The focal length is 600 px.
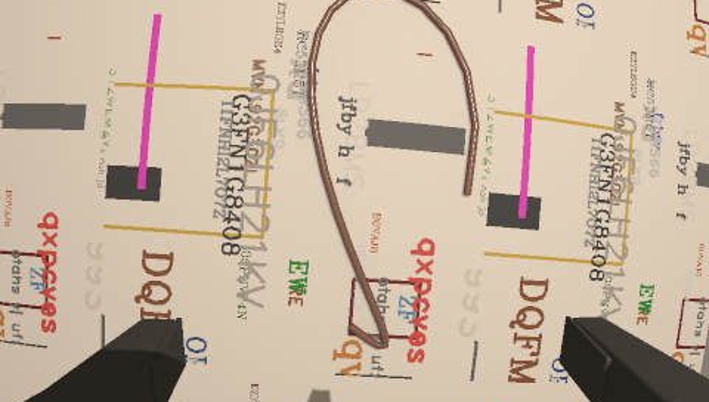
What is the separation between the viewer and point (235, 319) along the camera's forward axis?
14.24 inches

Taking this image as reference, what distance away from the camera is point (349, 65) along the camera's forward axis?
0.37 m

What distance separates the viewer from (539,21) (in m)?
0.38

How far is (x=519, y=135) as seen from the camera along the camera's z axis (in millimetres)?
376

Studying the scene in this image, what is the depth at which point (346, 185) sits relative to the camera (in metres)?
0.37

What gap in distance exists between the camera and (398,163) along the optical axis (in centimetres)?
37.0

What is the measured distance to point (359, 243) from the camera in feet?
1.21

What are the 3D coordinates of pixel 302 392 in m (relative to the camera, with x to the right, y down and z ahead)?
(-0.033, 0.120, 0.365)

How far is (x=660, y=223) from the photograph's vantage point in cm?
38.5

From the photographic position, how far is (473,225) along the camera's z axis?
374 millimetres

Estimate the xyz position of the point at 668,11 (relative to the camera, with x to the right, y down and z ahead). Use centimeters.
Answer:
(22.9, -14.1, 38.6)

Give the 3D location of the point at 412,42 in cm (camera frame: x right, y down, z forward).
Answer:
(3.7, -10.0, 37.1)
